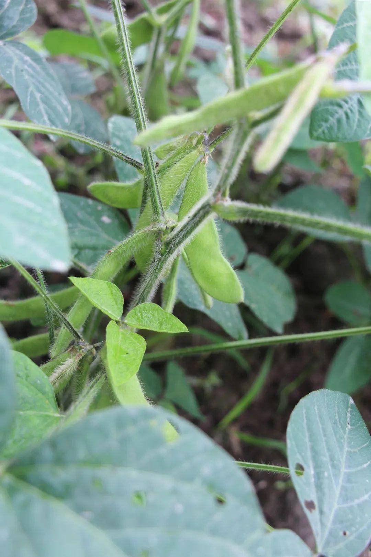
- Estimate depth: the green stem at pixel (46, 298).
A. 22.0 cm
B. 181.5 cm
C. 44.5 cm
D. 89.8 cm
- A. 22.0 cm
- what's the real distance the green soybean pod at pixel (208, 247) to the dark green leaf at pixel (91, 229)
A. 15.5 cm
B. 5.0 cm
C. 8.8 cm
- C. 8.8 cm
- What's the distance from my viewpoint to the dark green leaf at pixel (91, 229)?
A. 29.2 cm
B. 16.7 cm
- A. 29.2 cm
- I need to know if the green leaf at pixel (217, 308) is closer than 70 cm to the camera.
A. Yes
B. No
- A. Yes
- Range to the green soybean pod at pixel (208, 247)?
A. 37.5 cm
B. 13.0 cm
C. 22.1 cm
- C. 22.1 cm
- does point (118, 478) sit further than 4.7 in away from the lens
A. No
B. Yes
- B. Yes
